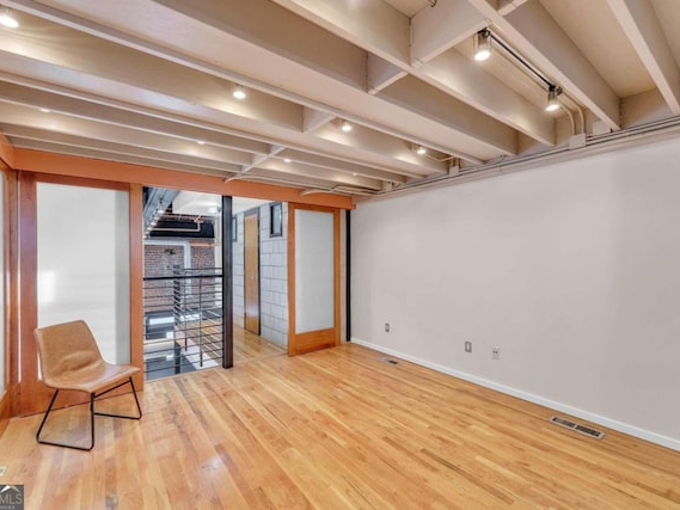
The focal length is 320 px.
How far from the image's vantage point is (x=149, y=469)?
2035 mm

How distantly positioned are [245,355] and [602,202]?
4256 mm

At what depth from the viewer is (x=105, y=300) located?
3.08m

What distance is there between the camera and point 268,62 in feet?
5.08

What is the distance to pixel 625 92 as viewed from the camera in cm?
238

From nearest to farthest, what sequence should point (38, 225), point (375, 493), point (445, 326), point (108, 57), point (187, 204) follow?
point (108, 57)
point (375, 493)
point (38, 225)
point (445, 326)
point (187, 204)

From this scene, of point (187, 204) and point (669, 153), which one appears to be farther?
point (187, 204)

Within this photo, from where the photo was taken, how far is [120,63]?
5.27 feet

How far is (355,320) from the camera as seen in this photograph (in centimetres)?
511

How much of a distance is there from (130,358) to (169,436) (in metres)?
1.18

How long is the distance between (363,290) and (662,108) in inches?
141

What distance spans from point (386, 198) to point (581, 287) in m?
2.50

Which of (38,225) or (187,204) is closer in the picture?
(38,225)

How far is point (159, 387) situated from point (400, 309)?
2.95 metres

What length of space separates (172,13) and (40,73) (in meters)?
0.93

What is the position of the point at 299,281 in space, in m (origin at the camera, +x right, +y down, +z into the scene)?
(-0.59, 0.38, 4.65)

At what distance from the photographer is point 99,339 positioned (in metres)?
3.06

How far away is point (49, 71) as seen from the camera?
1534 mm

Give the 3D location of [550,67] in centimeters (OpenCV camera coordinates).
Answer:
(106, -94, 166)

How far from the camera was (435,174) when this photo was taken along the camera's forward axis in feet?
12.3

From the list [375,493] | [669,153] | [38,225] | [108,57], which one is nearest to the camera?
[108,57]

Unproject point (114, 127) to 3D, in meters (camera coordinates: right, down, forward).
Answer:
(-1.73, -0.98, 2.42)

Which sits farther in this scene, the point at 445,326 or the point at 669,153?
the point at 445,326
